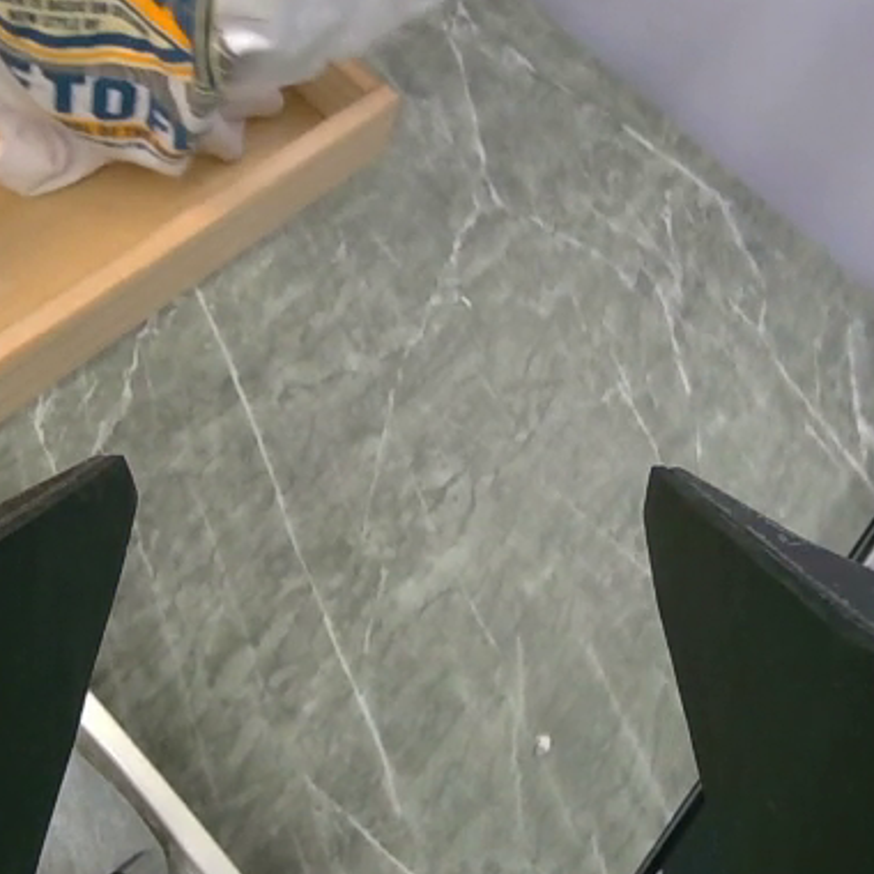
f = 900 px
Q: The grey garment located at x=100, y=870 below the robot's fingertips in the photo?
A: Yes.
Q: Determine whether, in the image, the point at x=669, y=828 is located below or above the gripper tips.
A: Below.
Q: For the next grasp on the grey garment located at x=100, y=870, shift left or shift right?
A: Left.
